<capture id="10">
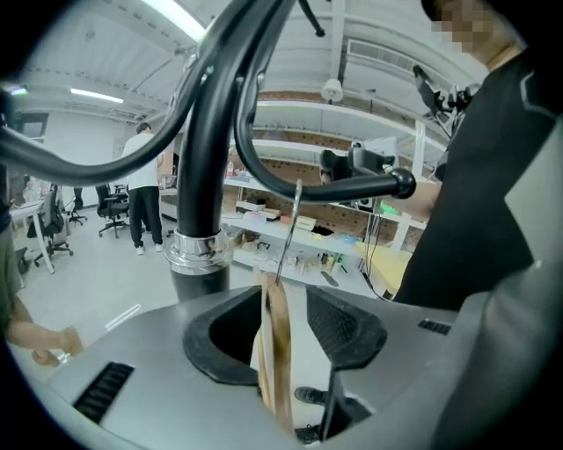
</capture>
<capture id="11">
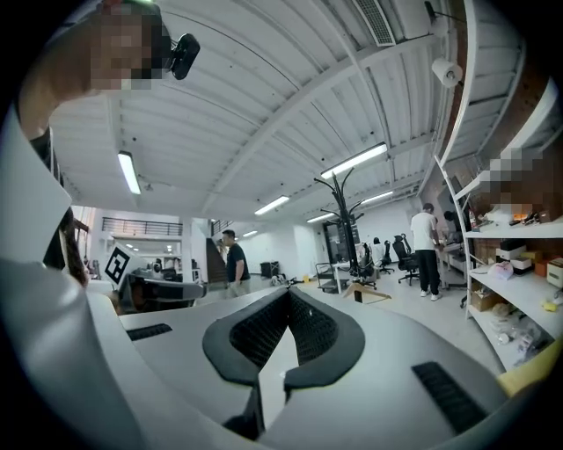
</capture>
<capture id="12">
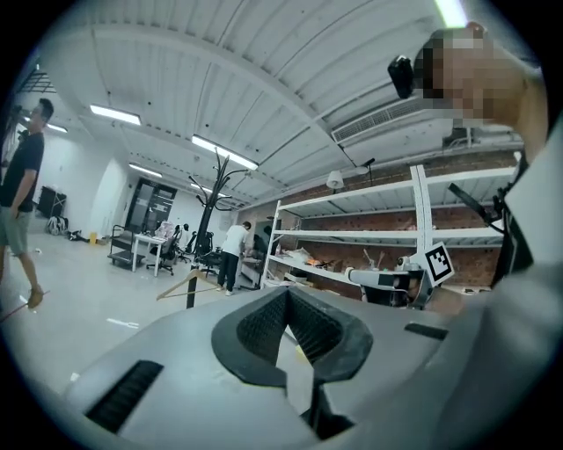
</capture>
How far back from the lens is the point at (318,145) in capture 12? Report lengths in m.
1.98

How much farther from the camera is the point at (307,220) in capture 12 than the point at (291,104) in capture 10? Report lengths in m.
1.54

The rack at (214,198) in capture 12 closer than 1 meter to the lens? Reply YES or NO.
YES

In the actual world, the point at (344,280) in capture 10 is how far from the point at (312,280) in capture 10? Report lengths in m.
0.42

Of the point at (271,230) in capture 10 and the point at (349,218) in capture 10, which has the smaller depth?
point at (271,230) in capture 10

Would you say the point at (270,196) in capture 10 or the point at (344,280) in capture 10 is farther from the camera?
point at (270,196) in capture 10

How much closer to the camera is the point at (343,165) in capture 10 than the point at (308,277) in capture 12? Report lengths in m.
1.96

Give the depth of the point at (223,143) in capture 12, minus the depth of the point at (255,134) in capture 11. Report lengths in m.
0.63

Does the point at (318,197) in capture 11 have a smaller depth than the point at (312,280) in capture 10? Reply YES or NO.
NO

